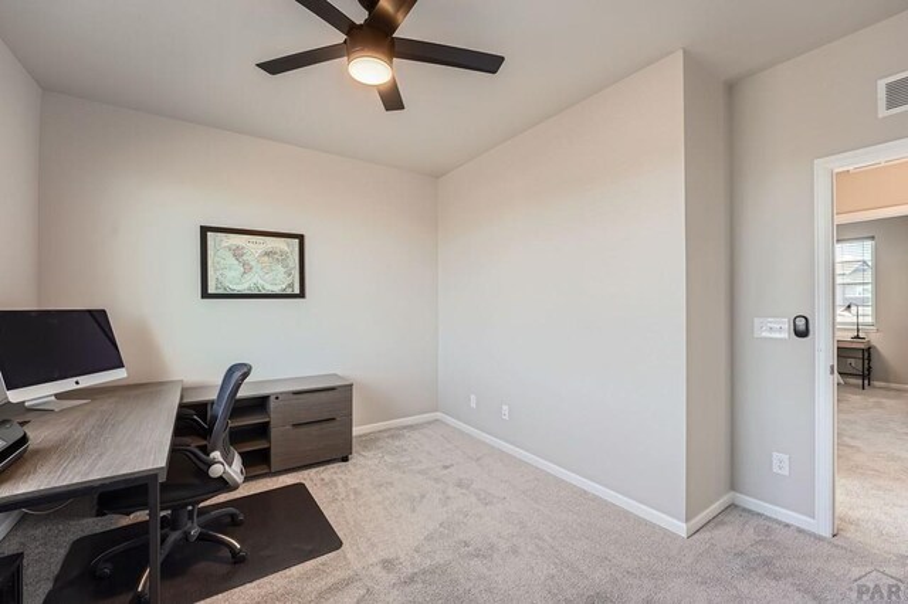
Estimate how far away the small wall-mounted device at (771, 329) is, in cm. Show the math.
Opposite edges: (753, 327), (789, 328)
Real size ≈ 21.6 cm
Apparent size = √((789 − 753)² + (328 − 327)²) = 36 px
Focal length ≈ 400 px
Distance from the camera = focal length × real size / apparent size = 400 × 21.6 / 36 = 240.0 cm
